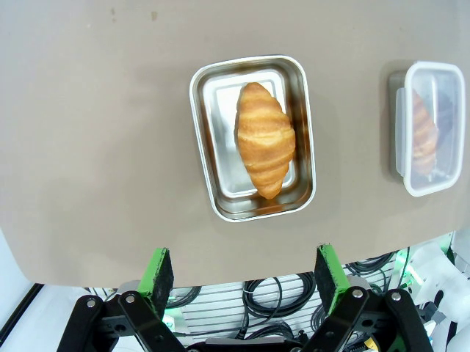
approx. length of the bread @ column 265, row 133: 14 cm
the bread @ column 265, row 133 physical width: 7 cm
the bread @ column 265, row 133 distance from lens: 29 cm
the container @ column 216, row 86 depth (from camera): 32 cm
